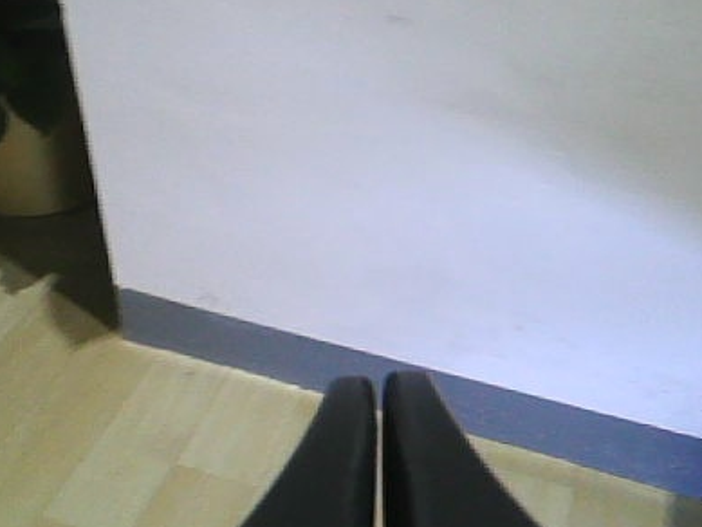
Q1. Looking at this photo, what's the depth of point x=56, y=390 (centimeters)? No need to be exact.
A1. Around 139 cm

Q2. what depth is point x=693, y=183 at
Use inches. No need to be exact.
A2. Around 38 in

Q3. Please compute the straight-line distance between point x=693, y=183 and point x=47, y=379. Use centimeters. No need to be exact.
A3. Around 99 cm

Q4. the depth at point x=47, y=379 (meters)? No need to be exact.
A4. Around 1.41 m

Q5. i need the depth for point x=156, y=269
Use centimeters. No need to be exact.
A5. Around 136 cm

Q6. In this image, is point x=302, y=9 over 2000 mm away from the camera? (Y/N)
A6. N

